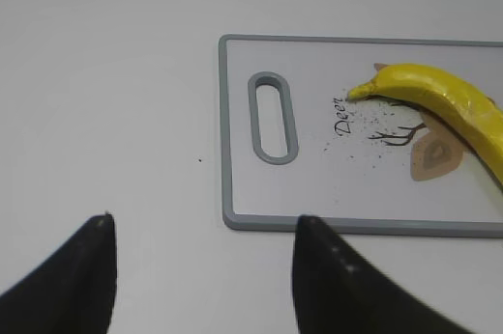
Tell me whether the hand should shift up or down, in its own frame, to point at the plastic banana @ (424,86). down
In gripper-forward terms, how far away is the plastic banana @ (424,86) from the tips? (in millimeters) about 318 mm
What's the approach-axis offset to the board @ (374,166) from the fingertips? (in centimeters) about 26.9 cm
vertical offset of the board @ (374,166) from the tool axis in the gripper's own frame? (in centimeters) down by 10.3 cm
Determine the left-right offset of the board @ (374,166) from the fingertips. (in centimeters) right by 14.9 cm
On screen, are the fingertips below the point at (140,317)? no
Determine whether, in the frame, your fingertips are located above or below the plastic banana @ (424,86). below
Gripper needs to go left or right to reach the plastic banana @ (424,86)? right
